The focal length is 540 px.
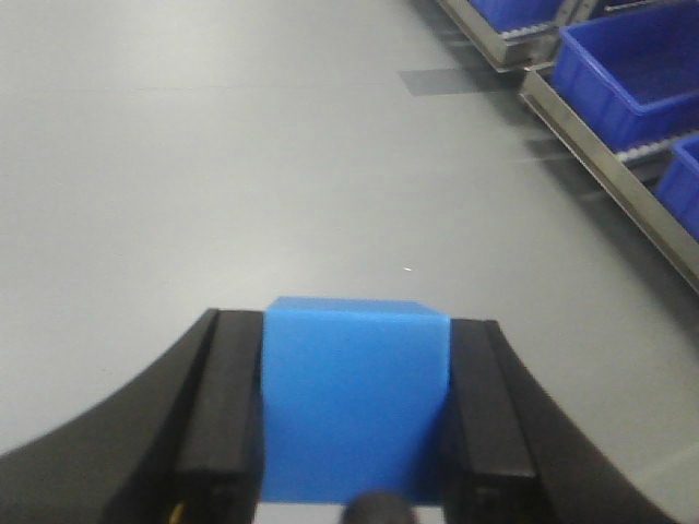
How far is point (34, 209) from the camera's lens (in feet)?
4.06

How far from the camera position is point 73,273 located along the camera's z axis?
45.70 inches

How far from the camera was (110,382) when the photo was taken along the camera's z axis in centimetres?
104.3

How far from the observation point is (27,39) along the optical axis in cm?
158.3

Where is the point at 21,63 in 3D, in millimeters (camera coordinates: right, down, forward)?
(-868, -484, 1518)

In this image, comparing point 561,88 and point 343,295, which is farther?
point 561,88

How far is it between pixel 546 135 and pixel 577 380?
0.86 meters

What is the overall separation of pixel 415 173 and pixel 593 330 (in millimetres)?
623

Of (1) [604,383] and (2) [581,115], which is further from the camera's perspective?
(2) [581,115]

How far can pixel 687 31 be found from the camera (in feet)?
5.30

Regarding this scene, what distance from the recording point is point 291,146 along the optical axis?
152.7 cm

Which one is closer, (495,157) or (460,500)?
(460,500)

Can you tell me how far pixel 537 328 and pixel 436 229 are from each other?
351 mm

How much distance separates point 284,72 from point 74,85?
24.02 inches

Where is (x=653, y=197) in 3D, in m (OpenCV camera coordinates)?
(0.804, -0.100, 1.358)

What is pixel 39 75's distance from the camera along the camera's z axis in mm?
1501

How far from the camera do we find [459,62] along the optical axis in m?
1.95
